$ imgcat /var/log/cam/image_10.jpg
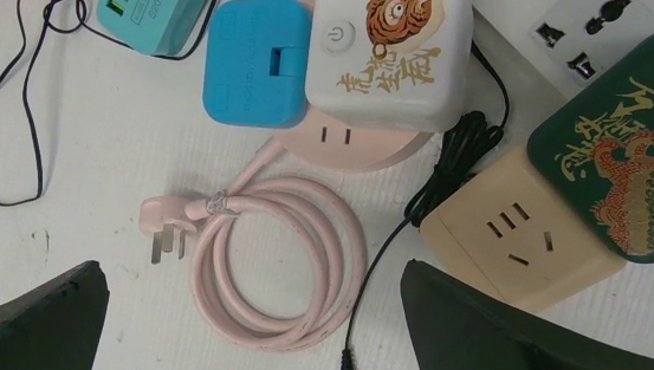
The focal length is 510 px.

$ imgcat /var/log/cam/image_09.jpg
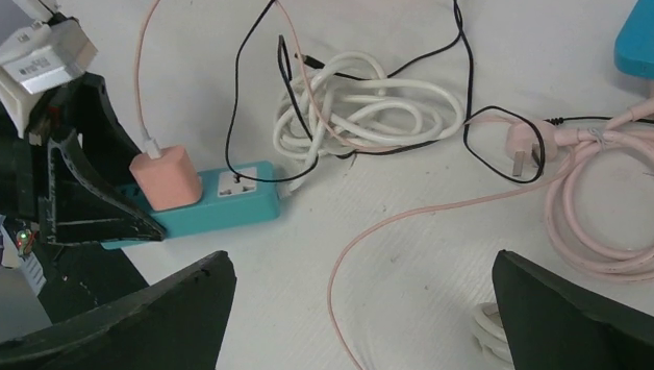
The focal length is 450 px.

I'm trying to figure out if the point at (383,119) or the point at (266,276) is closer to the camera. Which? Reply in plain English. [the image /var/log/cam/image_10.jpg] The point at (383,119) is nearer.
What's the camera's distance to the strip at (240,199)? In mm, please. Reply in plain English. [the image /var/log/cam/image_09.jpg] It's roughly 380 millimeters from the lens.
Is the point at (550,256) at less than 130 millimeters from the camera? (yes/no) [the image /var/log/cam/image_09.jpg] no
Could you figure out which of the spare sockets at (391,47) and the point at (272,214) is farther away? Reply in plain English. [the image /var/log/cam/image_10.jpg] I think the point at (272,214).
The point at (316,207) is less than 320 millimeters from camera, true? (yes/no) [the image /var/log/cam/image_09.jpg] no
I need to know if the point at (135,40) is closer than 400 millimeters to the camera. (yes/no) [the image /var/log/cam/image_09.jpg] no
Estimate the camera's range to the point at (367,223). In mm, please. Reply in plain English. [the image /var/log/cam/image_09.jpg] 384 millimeters or so.
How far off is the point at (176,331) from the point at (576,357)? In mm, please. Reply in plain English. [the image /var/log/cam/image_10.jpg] 294 millimeters
